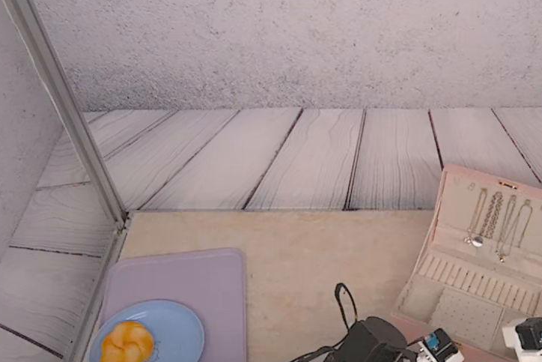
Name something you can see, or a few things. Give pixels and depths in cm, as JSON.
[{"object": "chunky silver chain necklace", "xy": [489, 224], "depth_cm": 100.9}, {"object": "blue plate", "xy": [178, 331], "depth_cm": 102.6}, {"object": "yellow bread bun", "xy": [126, 349], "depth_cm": 97.8}, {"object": "purple mat", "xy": [219, 298], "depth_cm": 107.7}, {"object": "thin silver necklace", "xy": [528, 210], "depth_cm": 96.1}]
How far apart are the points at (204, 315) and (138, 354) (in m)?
0.134
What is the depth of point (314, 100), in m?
1.067
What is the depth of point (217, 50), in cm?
99.2
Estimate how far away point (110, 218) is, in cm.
125.0
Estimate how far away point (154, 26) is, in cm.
95.8
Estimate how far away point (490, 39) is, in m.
0.975
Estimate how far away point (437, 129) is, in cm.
111.3
